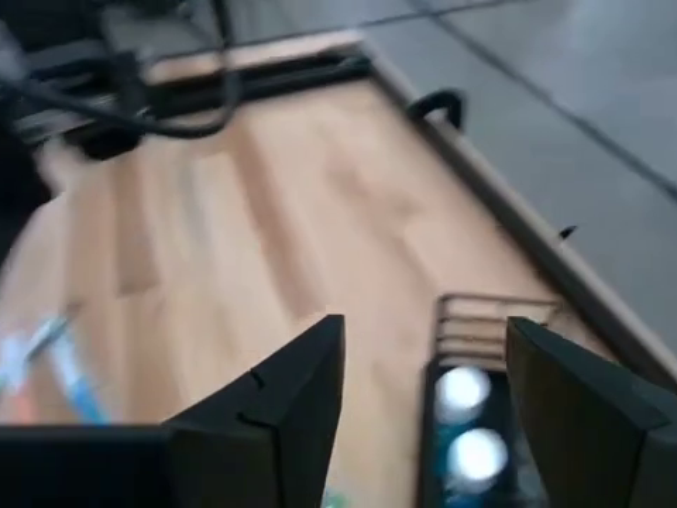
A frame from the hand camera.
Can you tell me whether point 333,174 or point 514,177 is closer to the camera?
Point 333,174.
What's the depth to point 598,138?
199 centimeters.
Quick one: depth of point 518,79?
240 centimeters.
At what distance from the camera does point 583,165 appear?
186 centimeters.
